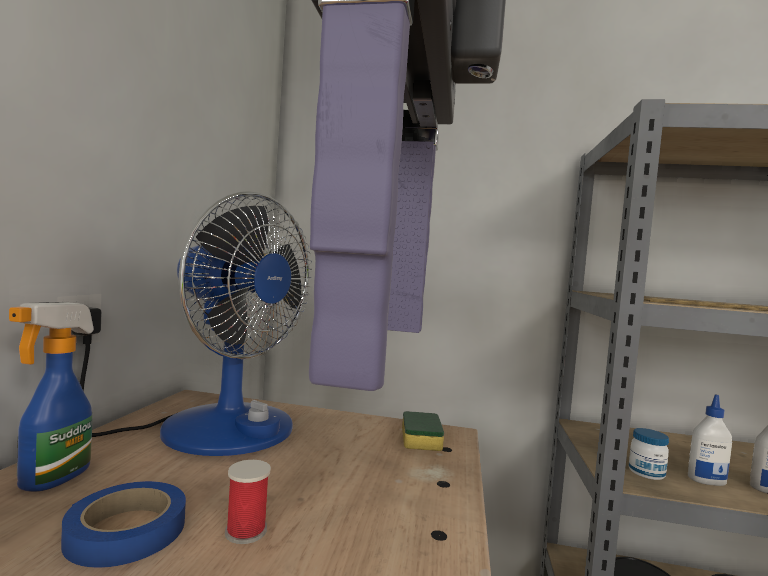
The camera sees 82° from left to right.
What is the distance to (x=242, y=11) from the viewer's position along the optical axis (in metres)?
1.053

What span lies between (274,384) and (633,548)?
109.4 cm

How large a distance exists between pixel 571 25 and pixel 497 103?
0.265m

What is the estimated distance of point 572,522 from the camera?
1.205m

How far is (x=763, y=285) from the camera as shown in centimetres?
110.0

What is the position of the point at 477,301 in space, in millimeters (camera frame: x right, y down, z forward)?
(260, 38, 1224)

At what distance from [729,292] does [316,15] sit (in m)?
1.343

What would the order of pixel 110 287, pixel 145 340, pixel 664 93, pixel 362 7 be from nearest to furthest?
pixel 362 7 < pixel 110 287 < pixel 145 340 < pixel 664 93

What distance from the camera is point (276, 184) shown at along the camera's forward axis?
1312mm

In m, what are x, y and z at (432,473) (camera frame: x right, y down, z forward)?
(0.071, 0.272, 0.646)

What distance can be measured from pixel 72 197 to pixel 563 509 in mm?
1329

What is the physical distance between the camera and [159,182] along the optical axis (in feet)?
2.690

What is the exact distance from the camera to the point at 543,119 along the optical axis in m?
1.173

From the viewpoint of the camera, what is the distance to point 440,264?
123.8 cm

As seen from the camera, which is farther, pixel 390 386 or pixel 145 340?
pixel 390 386

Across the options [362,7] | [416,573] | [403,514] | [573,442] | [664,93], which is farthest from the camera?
[664,93]

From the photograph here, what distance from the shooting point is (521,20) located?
46.15 inches

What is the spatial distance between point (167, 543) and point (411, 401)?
878 millimetres

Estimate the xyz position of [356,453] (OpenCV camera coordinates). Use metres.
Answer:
(-0.043, 0.261, 0.694)

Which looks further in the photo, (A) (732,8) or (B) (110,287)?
(A) (732,8)

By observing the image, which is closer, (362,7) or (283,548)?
(362,7)

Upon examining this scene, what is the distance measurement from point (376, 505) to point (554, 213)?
0.914m

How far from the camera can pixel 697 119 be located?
2.475 ft
